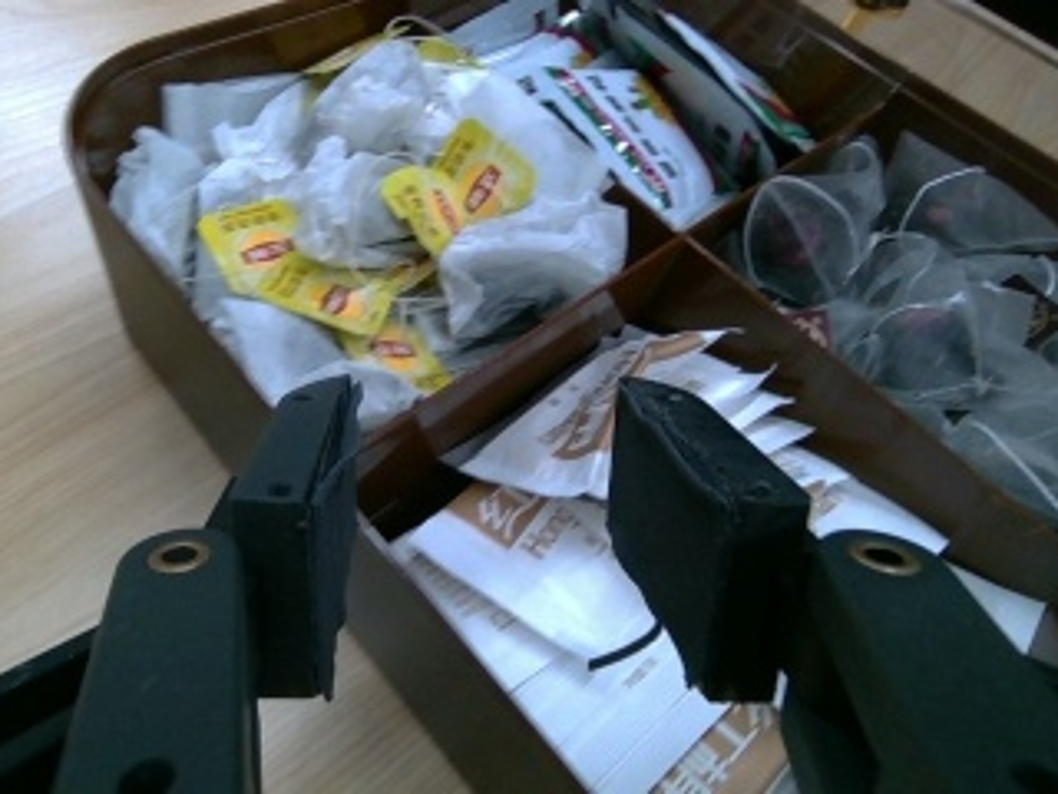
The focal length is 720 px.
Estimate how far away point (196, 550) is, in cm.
7.0
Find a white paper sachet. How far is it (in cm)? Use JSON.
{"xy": [514, 540], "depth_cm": 16.7}
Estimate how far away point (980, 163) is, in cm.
23.4
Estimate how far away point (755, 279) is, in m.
0.22
